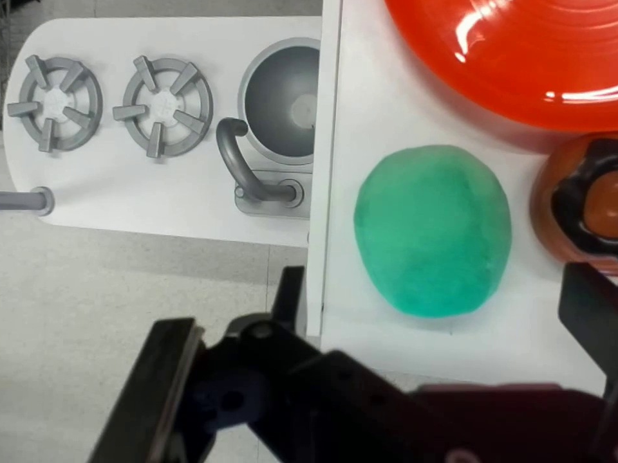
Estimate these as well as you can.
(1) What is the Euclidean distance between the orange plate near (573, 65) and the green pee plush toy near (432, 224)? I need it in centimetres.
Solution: About 10.0 centimetres, straight-line.
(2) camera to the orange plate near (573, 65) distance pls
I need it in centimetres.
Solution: Roughly 20.1 centimetres.
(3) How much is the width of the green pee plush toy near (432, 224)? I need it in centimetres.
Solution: Roughly 5.9 centimetres.
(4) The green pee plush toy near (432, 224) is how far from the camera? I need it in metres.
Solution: About 0.170 metres.
